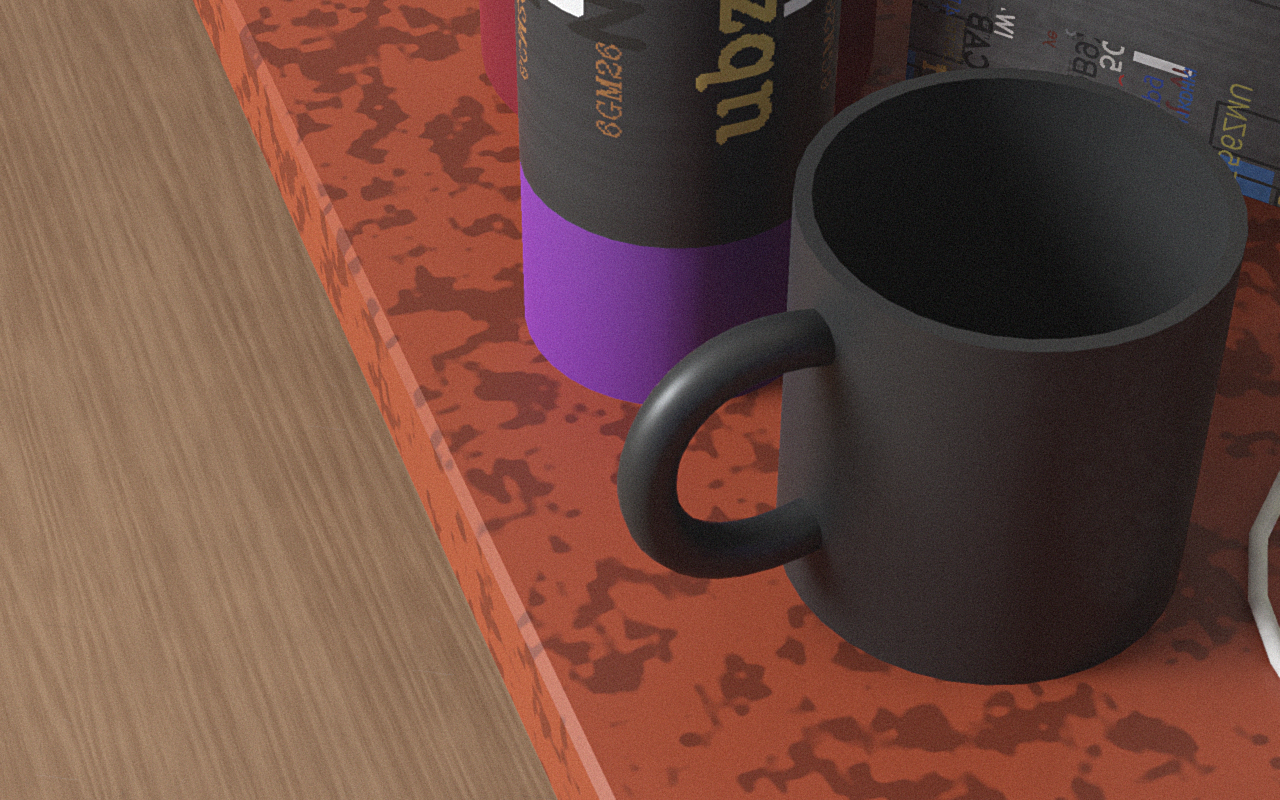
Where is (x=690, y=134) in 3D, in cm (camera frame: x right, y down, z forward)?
(0.9, -4.7, 48.5)

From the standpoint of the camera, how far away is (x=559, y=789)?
19.34 inches

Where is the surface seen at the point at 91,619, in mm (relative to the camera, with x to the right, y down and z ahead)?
(-291, 116, 1444)

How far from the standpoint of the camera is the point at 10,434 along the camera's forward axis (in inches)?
60.92

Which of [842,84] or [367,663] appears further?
[367,663]

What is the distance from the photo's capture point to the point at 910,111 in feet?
1.568

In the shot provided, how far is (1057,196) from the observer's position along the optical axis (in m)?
0.492

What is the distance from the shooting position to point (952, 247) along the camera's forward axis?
50.3 centimetres

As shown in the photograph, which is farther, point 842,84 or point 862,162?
point 842,84

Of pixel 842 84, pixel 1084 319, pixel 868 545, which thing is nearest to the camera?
pixel 868 545

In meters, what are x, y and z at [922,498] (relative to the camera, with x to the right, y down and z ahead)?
(0.047, 0.016, 0.452)

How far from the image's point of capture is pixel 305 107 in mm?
601

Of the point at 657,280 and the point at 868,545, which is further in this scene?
the point at 657,280

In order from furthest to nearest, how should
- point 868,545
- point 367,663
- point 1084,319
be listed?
point 367,663
point 1084,319
point 868,545

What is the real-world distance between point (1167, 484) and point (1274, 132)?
0.437ft

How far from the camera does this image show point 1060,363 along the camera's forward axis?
1.400 ft

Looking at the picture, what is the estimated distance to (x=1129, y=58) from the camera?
22.54 inches

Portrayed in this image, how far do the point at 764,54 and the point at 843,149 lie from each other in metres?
0.023

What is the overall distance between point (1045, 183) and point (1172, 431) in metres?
0.063

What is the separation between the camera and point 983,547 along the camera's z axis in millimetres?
455

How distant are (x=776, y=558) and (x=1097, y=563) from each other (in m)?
0.055

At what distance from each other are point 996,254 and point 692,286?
0.057 m

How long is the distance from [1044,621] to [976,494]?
0.034m
